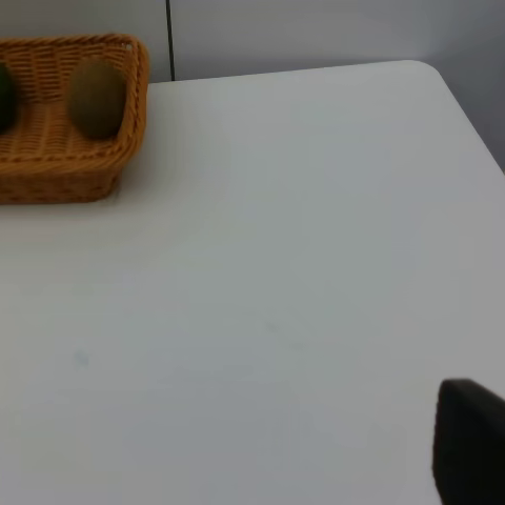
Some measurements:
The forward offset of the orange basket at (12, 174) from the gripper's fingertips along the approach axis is 37.3 cm.
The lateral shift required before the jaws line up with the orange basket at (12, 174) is 13.6 cm to the left.
